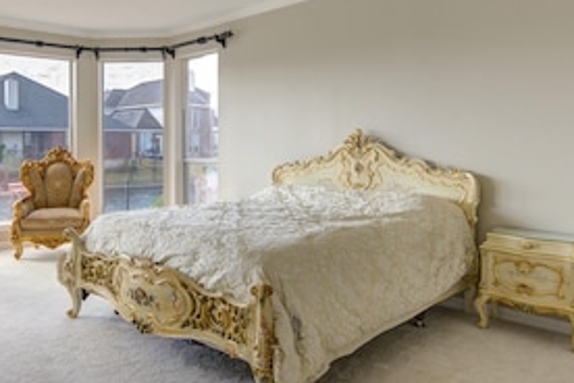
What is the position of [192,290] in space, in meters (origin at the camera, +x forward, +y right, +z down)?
(2.74, -0.53, 0.51)

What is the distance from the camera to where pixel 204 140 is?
253 inches

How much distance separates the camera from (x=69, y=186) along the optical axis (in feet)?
18.6

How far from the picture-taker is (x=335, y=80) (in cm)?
490

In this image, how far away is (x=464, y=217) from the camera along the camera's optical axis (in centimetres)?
405

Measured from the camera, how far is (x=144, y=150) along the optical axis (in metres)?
6.66

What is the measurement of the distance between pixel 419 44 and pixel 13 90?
15.1ft

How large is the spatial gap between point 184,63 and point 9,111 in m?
2.23

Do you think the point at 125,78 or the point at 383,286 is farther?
the point at 125,78

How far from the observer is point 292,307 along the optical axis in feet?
8.27

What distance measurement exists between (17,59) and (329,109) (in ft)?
12.5

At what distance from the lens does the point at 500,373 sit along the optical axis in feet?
10.4

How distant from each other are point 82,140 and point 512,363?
522 cm

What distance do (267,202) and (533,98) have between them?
203 centimetres

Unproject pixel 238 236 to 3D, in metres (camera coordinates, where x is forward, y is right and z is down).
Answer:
(2.83, -0.29, 0.23)

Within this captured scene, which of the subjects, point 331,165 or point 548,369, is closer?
point 548,369

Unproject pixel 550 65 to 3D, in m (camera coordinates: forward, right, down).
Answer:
(3.78, 1.76, -0.89)

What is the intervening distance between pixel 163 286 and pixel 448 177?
2447 millimetres

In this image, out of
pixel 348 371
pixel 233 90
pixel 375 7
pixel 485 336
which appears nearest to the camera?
pixel 348 371

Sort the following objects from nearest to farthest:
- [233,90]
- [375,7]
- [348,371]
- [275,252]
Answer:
[275,252] < [348,371] < [375,7] < [233,90]

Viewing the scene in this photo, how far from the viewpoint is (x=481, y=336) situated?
3.74 meters

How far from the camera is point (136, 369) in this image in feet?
9.59

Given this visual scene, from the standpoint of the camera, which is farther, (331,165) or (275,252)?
(331,165)
